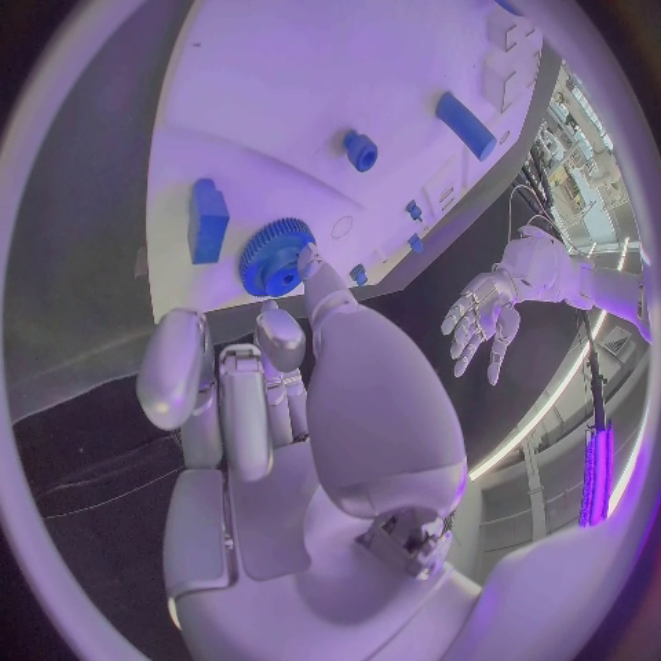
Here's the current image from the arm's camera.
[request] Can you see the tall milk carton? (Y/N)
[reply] N.
[request] Looking at this photo, what's the depth of the spot at pixel (171,285)?
[reply] It's about 92 millimetres away.
[request] Locate a blue gear with one point.
[reply] (274,256)
